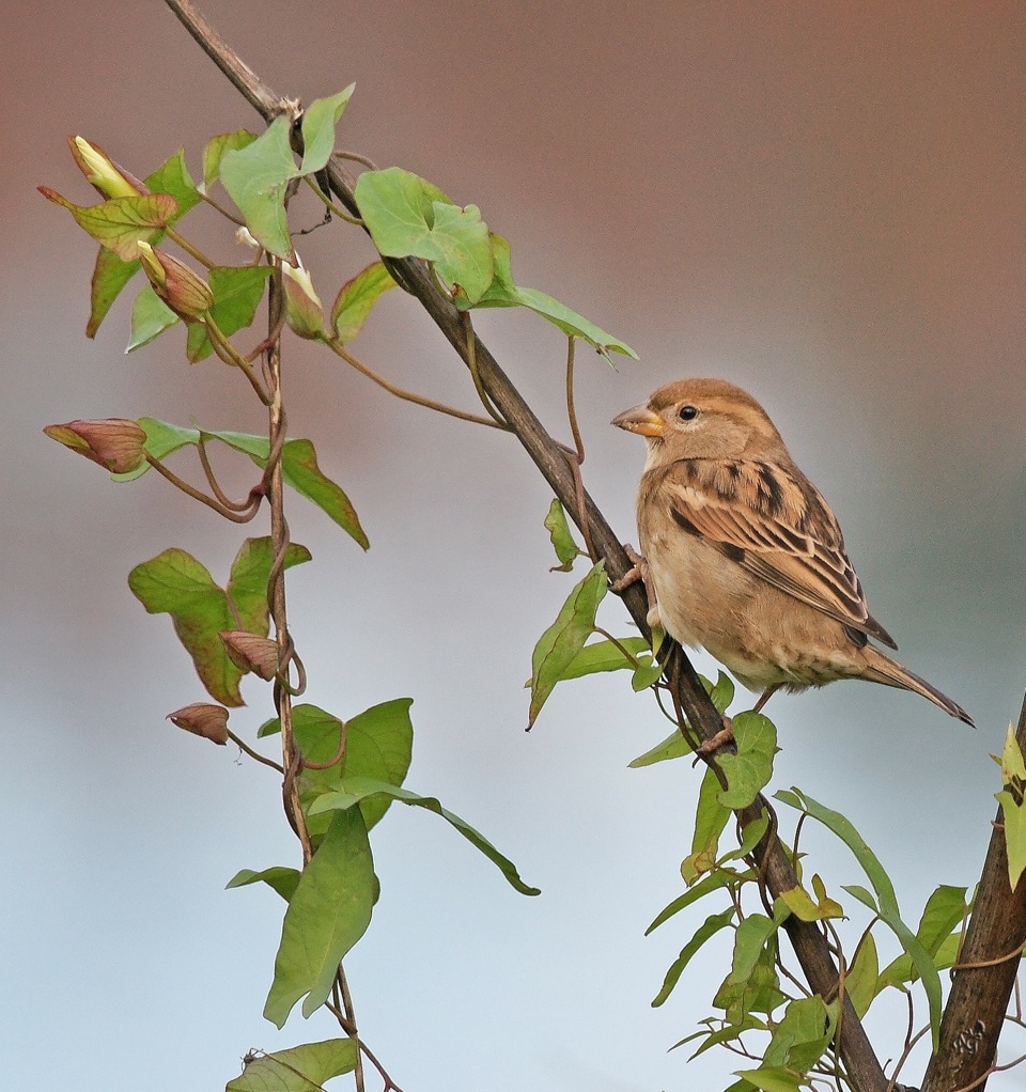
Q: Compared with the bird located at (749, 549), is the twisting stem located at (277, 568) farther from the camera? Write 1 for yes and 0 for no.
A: 0
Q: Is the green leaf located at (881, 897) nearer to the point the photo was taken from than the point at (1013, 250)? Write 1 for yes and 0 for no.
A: 1
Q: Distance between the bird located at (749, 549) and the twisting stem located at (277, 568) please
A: About 25 cm, straight-line.
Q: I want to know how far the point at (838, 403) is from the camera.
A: The point at (838, 403) sits about 86 cm away.
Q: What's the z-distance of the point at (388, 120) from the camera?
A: 84 cm from the camera.
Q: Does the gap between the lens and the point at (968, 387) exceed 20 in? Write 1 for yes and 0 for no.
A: 1
